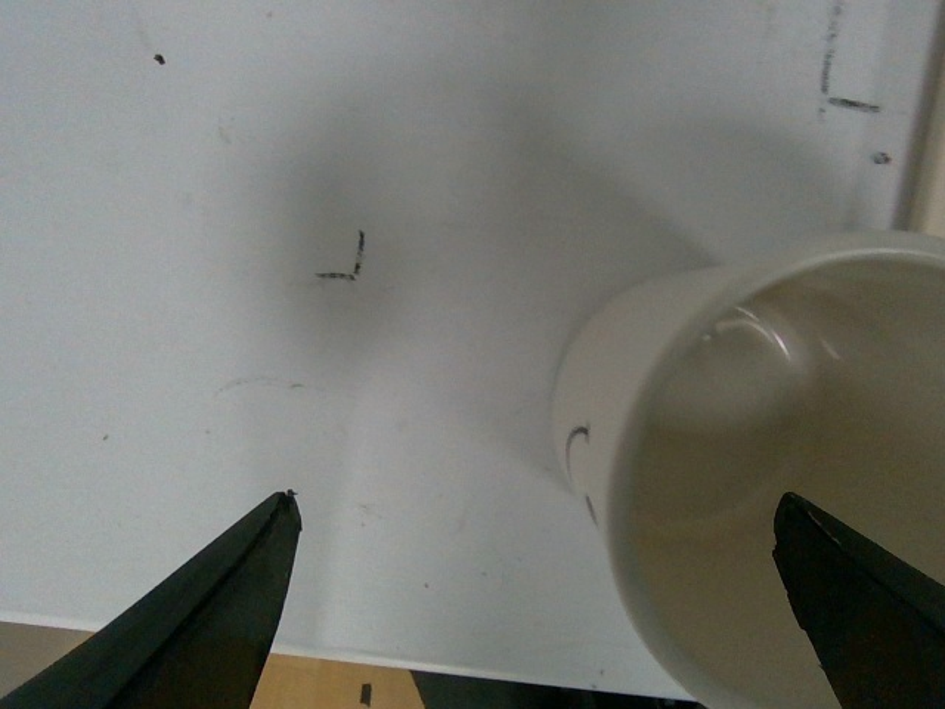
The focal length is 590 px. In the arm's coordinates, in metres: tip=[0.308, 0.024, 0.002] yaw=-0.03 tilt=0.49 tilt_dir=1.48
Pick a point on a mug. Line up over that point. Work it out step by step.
Mug: pixel (696, 383)
Where the gripper would land: (486, 420)
Gap right in the image ≈ 0.066 m
Gap up in the image ≈ 0.013 m
Image right, in the arm's axes = (cos(yaw), sin(yaw)) = (cos(-0.03), sin(-0.03)) = (1.000, -0.030)
Image up, in the arm's axes = (-sin(yaw), cos(yaw)) = (0.030, 1.000)
Move = gap right × image right + gap up × image up = 0.066 × (1.000, -0.030) + 0.013 × (0.030, 1.000) = (0.066, 0.011) m
Target = tip + move = (0.308, 0.024) + (0.066, 0.011) = (0.374, 0.035) m
Length of the move = √(0.066² + 0.011²) = 0.067 m
Lined up before the move (within 0.02 m)? 0.067 ≥ 0.02, so no
